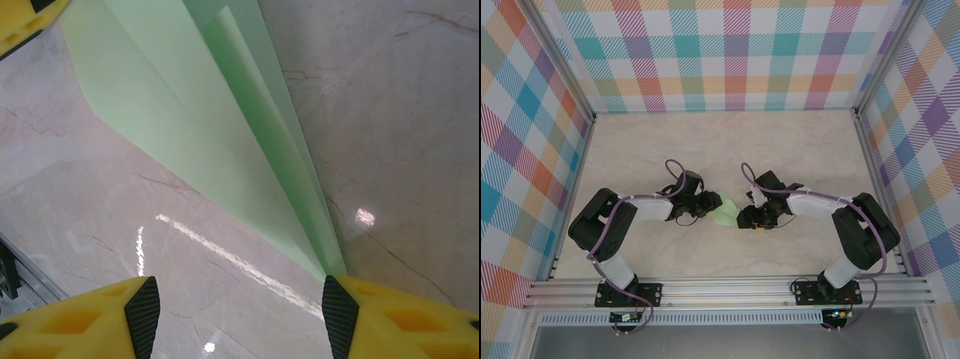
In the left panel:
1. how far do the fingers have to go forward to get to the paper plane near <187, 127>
4.0 centimetres
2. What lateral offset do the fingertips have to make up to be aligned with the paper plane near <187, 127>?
2.0 centimetres left
